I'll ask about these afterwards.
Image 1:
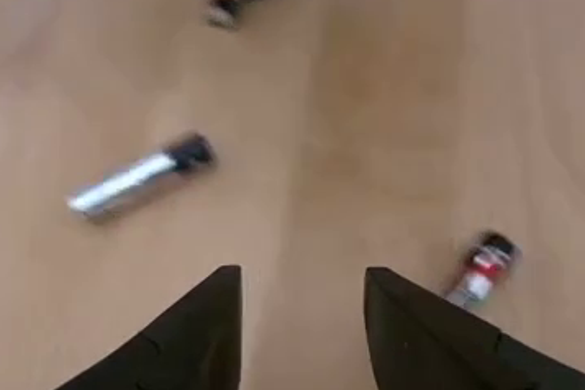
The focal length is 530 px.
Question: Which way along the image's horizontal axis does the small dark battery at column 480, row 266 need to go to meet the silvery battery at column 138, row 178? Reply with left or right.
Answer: left

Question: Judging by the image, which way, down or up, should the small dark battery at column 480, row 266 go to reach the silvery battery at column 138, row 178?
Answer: up

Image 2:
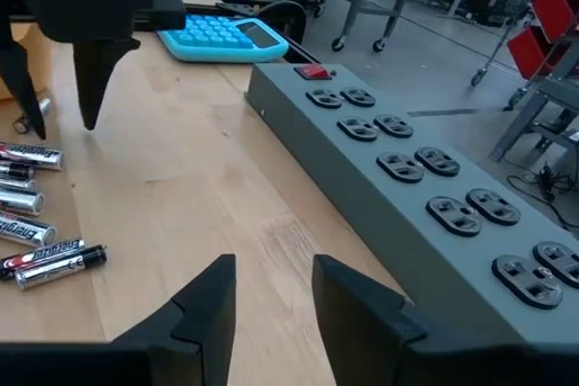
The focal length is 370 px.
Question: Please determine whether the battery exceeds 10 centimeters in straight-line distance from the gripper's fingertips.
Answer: Yes.

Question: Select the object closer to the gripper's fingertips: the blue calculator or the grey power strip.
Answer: grey power strip

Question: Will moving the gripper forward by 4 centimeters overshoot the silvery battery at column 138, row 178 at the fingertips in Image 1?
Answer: No.

